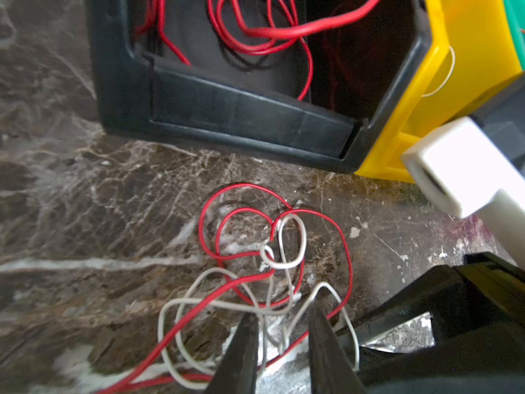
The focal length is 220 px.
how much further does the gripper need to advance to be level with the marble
0.019 m.
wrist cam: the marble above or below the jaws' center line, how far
0.044 m up.
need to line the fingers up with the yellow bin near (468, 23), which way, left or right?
Right.
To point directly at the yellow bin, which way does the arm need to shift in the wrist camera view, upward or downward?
Up.
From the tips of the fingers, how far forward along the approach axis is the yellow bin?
0.157 m.
